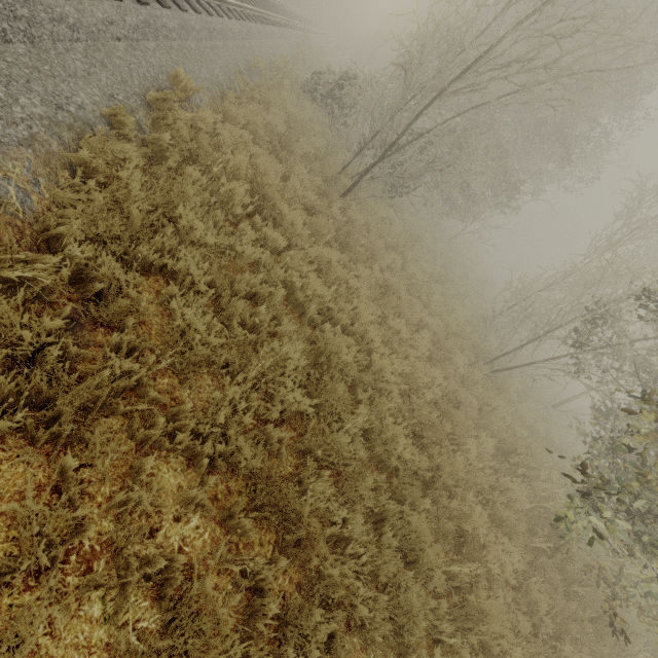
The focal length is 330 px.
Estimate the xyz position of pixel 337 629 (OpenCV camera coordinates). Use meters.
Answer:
(0.08, 2.66, 2.91)

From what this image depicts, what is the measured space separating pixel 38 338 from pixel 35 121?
7.56 ft

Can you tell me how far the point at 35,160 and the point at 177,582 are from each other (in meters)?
3.77

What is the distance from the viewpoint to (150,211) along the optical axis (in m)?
4.16

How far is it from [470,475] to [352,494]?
3098mm

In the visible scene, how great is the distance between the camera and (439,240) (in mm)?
18656

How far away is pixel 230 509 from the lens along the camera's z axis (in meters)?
2.86

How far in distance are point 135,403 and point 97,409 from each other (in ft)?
1.68

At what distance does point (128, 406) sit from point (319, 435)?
6.56ft

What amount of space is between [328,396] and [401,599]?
2.24m

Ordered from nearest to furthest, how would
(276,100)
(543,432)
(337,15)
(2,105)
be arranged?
(2,105), (276,100), (543,432), (337,15)

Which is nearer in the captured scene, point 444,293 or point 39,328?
point 39,328

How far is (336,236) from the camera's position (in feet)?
27.9

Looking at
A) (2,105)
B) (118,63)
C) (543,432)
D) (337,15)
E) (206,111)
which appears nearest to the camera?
(2,105)

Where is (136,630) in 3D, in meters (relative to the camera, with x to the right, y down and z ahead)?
(-1.28, 2.00, 2.18)

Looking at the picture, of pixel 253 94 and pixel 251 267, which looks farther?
pixel 253 94

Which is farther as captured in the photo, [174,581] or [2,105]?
[2,105]

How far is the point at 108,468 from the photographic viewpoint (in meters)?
2.38

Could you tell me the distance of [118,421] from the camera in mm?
2770

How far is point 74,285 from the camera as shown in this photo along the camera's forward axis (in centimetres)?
311

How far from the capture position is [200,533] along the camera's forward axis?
9.05 ft

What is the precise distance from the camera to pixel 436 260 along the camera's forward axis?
52.3 ft
